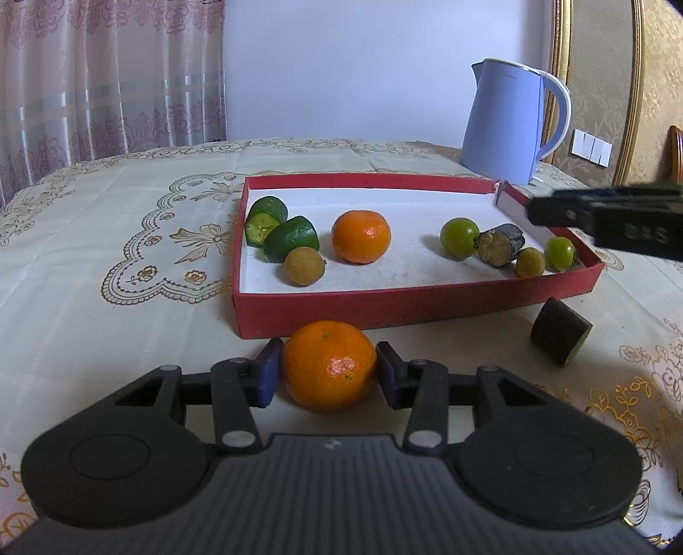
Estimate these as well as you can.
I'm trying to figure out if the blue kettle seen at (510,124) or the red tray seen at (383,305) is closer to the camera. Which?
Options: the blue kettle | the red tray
the red tray
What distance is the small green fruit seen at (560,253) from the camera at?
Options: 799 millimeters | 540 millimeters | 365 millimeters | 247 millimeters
247 millimeters
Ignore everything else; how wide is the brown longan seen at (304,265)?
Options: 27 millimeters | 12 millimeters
27 millimeters
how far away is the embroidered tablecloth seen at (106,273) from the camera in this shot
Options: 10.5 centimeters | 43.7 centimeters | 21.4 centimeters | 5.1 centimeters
21.4 centimeters
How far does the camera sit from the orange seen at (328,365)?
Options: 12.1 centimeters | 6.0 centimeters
12.1 centimeters
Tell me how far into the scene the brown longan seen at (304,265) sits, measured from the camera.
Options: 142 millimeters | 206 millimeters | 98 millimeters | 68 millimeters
206 millimeters
